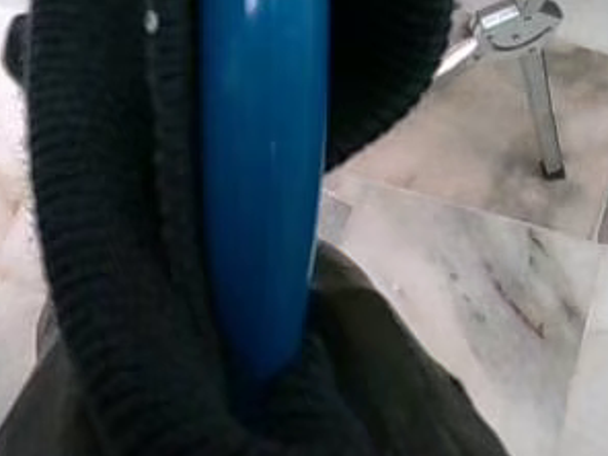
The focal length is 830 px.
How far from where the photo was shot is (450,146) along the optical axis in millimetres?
1128

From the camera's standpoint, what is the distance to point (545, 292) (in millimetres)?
1077

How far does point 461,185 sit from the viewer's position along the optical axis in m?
1.109

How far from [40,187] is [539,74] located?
97.3 cm

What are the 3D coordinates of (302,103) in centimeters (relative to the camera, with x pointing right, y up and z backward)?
(0.0, 0.9, -6.1)

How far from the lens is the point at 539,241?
3.625 ft

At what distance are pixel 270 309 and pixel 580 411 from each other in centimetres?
103.3

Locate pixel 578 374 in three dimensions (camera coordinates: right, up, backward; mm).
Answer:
(323, -177, -1042)

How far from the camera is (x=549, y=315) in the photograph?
1066mm

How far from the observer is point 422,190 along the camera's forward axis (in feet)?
3.574

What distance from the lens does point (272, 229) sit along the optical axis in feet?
0.204

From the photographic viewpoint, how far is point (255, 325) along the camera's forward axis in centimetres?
6.4

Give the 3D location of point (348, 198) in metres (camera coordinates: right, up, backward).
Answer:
(0.052, 0.035, -1.055)

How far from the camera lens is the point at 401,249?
1047 mm
